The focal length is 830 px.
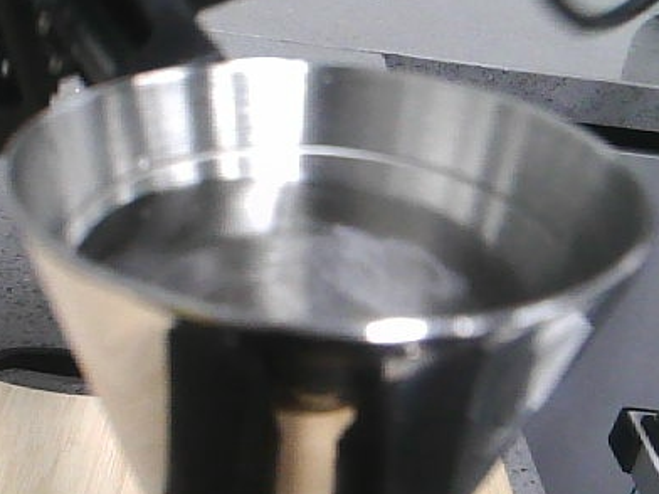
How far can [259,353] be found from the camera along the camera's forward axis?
53 millimetres

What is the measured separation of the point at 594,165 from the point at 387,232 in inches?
1.29

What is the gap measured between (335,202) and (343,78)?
18 mm

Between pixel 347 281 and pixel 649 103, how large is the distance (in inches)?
27.11

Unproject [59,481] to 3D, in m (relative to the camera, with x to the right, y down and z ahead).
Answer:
(-0.077, 0.067, 0.233)

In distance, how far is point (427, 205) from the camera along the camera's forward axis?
0.386 ft

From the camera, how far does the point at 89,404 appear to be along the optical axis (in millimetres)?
260

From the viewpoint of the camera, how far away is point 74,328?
0.07 m

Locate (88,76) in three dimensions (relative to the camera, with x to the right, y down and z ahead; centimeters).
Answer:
(-4.6, -3.2, 15.7)

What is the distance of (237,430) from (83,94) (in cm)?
5.2

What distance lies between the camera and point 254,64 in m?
0.11

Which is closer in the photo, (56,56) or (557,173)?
(557,173)

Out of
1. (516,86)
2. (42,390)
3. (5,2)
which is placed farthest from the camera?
(516,86)

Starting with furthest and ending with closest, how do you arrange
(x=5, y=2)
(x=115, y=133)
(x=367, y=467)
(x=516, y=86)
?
(x=516, y=86) > (x=5, y=2) > (x=115, y=133) > (x=367, y=467)

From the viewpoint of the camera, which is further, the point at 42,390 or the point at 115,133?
the point at 42,390

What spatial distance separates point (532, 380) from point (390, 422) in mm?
13

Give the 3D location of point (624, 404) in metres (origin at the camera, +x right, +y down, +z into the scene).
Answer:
(0.316, 0.169, 0.909)

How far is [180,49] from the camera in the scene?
14.6 cm

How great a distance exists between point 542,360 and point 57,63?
0.13 m

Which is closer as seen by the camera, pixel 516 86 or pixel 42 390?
pixel 42 390

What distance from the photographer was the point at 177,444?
6.3 centimetres

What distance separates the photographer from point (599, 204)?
9.6 cm

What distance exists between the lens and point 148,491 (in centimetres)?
7.4
